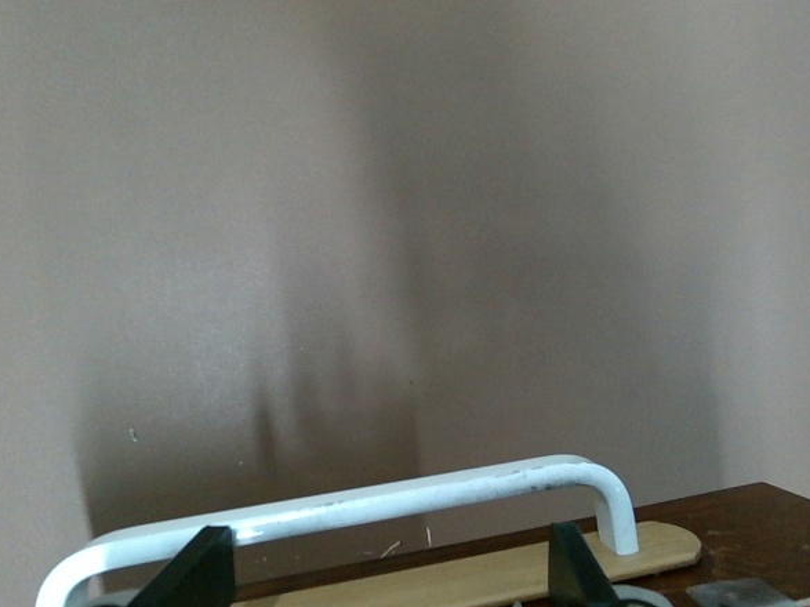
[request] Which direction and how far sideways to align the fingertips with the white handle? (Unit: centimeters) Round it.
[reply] Left 7 centimetres
